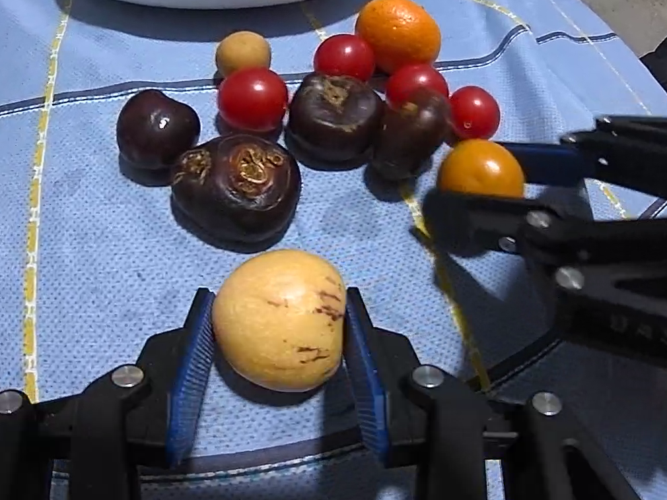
(1) Counting pixel rows from the top of the image, which of the orange seen at (401, 35) or the dark brown round fruit seen at (158, 127) has the lower row index?
A) the dark brown round fruit B) the orange
Solution: B
(2) From the camera's viewpoint, should the pale yellow fruit seen at (280, 306) be moved left or right to close the sideways gap to the dark brown round fruit seen at (158, 127)?
A) right B) left
Solution: B
(3) If the robot finishes with the orange seen at (401, 35) and moves on to the dark brown round fruit seen at (158, 127), is its sideways motion in the image to the left or right?
A) left B) right
Solution: A
(4) To shift a zoomed-in viewing window from the orange seen at (401, 35) over to the pale yellow fruit seen at (280, 306), would the window move right or left?
A) right B) left
Solution: B
(5) Considering only the pale yellow fruit seen at (280, 306) and the orange seen at (401, 35), is the orange seen at (401, 35) in the foreground or the background?
A) the foreground B) the background
Solution: B
